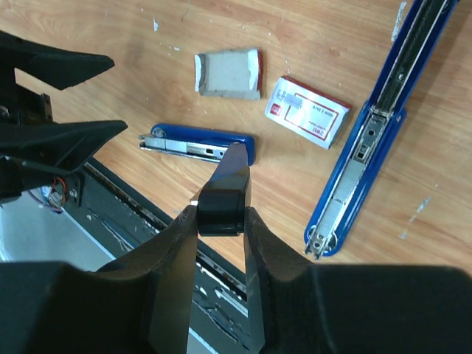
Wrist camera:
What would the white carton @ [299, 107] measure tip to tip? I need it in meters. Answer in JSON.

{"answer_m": 0.066}

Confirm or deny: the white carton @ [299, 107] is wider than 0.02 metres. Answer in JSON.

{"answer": true}

